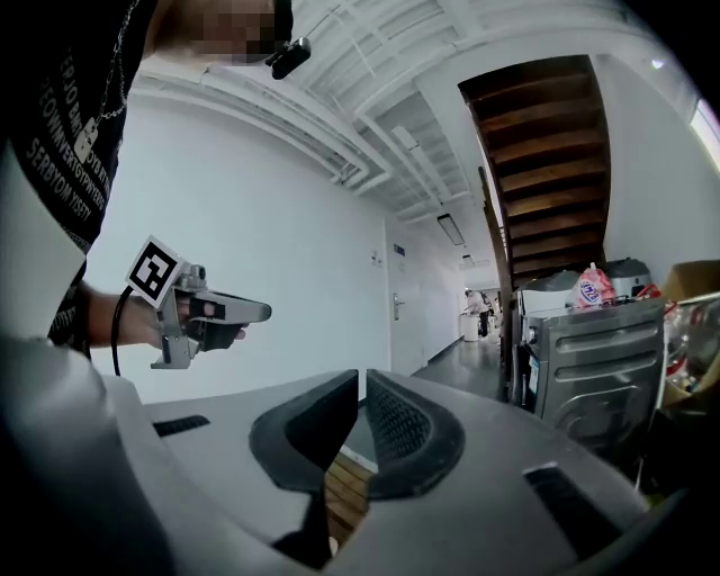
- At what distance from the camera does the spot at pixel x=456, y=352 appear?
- 323 centimeters
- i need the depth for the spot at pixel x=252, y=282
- 95 centimeters
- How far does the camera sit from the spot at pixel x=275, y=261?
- 107 centimeters
